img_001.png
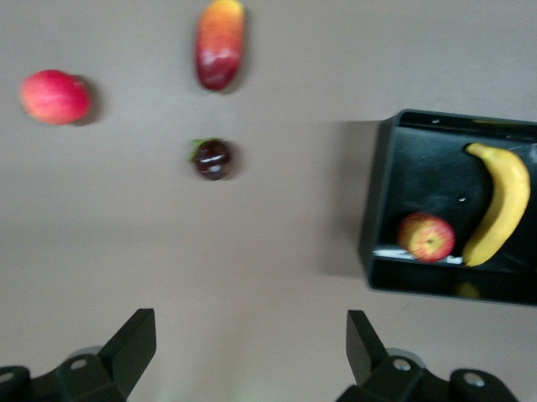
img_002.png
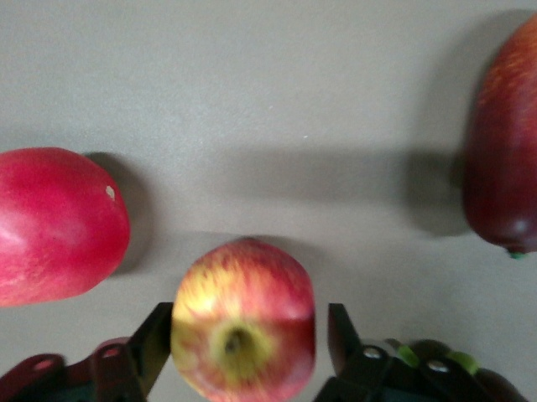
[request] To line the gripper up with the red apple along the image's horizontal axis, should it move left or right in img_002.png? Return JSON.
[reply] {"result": "left"}
